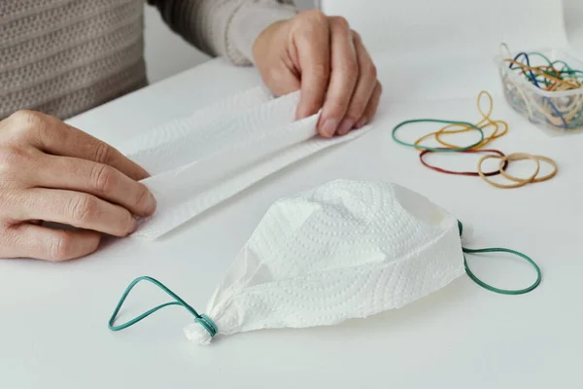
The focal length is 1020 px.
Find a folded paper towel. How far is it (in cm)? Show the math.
Pixel: (222, 155)
Endpoints: (148, 186), (369, 127)
Size in the image = √((369 − 148)² + (186 − 127)²) = 229 px
Actual size ≈ 18.7 cm
Distance = focal length × actual size ÷ size in the image = 1020 × 18.7 ÷ 229 = 83.3 cm
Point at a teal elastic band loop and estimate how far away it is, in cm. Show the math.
Pixel: (158, 307)
Endpoints: (118, 302), (216, 325)
Size in the image = √((216 − 118)² + (325 − 302)²) = 101 px
Actual size ≈ 6.3 cm
Distance = focal length × actual size ÷ size in the image = 1020 × 6.3 ÷ 101 = 63.6 cm
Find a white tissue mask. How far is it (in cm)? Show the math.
Pixel: (333, 262)
Endpoints: (112, 320), (520, 253)
Size in the image = √((520 − 112)² + (320 − 253)²) = 413 px
Actual size ≈ 26.4 cm
Distance = focal length × actual size ÷ size in the image = 1020 × 26.4 ÷ 413 = 65.2 cm
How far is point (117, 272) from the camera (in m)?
0.717
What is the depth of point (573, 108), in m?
0.837
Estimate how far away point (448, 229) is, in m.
0.665
